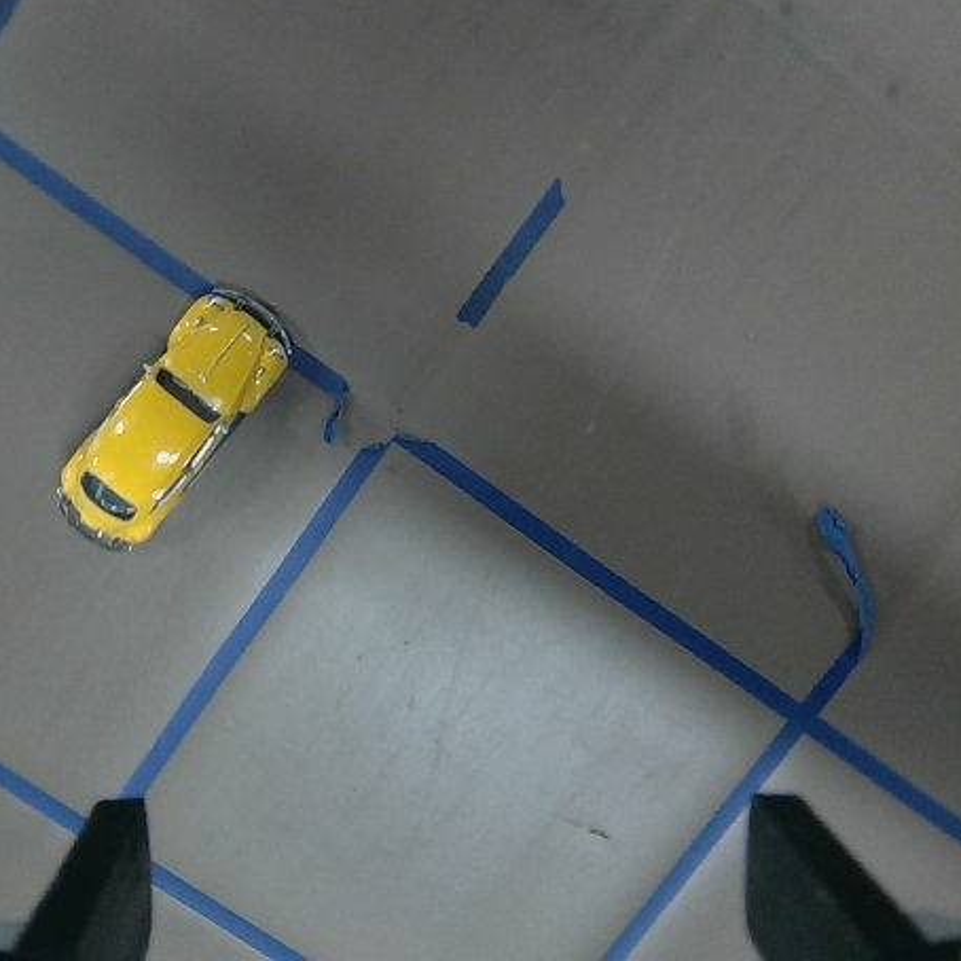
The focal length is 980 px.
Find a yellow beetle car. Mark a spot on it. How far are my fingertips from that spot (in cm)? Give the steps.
Where the fingertips would meet: at (451, 808), depth ≈ 16.0 cm
Yellow beetle car: at (128, 475), depth ≈ 40.5 cm
Ahead = object depth - fingertip depth = 40.5 - 16.0 = 24.5 cm
Right of the fingertips ≈ -11.6 cm
Down from the fingertips ≈ -4.9 cm
Distance = √(ahead² + right² + down²) = √(24.5² + (-11.6)² + (-4.9)²) = 27.5 cm
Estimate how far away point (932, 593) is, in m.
0.458
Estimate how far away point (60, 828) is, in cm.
46.8
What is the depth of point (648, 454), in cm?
44.8
